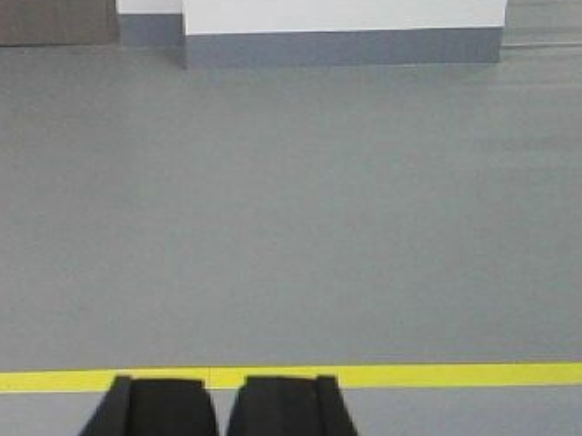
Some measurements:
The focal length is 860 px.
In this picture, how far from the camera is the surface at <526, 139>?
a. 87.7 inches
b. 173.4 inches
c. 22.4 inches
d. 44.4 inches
a.
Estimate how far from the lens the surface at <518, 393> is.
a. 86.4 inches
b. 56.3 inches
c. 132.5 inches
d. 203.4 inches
b.
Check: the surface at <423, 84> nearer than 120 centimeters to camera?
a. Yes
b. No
b.
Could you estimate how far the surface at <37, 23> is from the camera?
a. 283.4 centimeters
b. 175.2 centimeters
a.
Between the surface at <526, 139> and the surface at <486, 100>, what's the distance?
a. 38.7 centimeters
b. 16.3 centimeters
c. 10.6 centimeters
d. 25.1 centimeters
d.
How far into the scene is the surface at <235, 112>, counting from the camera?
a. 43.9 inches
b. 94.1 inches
b.
